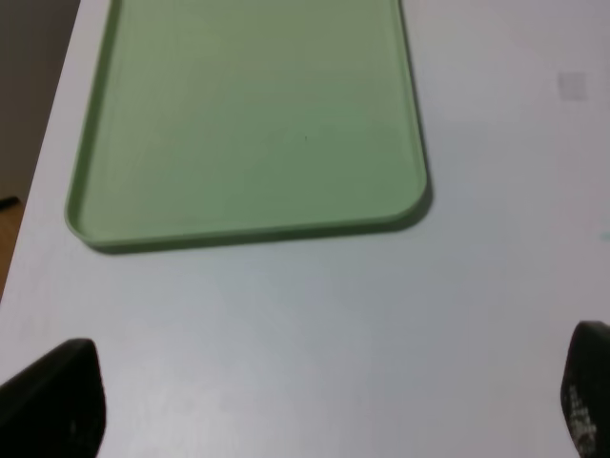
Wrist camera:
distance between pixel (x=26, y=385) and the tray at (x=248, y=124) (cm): 37
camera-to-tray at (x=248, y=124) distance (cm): 45
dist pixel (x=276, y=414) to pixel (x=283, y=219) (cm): 13
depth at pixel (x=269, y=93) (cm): 47
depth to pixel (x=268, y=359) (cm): 36
